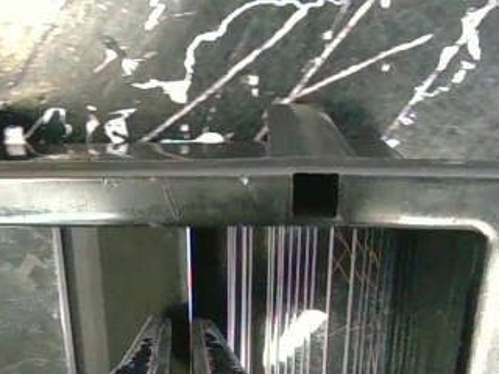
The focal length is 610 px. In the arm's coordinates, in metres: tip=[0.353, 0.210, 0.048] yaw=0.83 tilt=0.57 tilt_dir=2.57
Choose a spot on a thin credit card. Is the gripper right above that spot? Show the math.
Thin credit card: pixel (189, 281)
Where the gripper would land: (195, 292)
Gap right in the image ≈ -0.001 m
Gap up in the image ≈ 0.003 m
Image right, in the arm's axes = (cos(yaw), sin(yaw)) = (cos(0.83), sin(0.83)) = (0.675, 0.738)
Image up, in the arm's axes = (-sin(yaw), cos(yaw)) = (-0.738, 0.675)
Move = gap right · image right + gap up · image up = -0.001 · (0.675, 0.738) + 0.003 · (-0.738, 0.675) = (-0.003, 0.001) m
New position = tip + move = (0.353, 0.210) + (-0.003, 0.001) = (0.350, 0.211) m
Distance to move = √((-0.003)² + 0.001²) = 0.003 m
Lined up (within 0.02 m)? 0.003 < 0.02, so yes
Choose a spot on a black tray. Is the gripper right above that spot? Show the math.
Black tray: pixel (153, 194)
Where the gripper would land: (195, 292)
Gap right in the image ≈ 0.001 m
Gap up in the image ≈ 0.043 m
Image right, in the arm's axes = (cos(yaw), sin(yaw)) = (cos(0.83), sin(0.83)) = (0.675, 0.738)
Image up, in the arm's axes = (-sin(yaw), cos(yaw)) = (-0.738, 0.675)
Move = gap right · image right + gap up · image up = 0.001 · (0.675, 0.738) + 0.043 · (-0.738, 0.675) = (-0.031, 0.030) m
New position = tip + move = (0.353, 0.210) + (-0.031, 0.030) = (0.322, 0.240) m
Distance to move = √((-0.031)² + 0.030²) = 0.043 m
Lined up (within 0.02 m)? 0.043 ≥ 0.02, so no
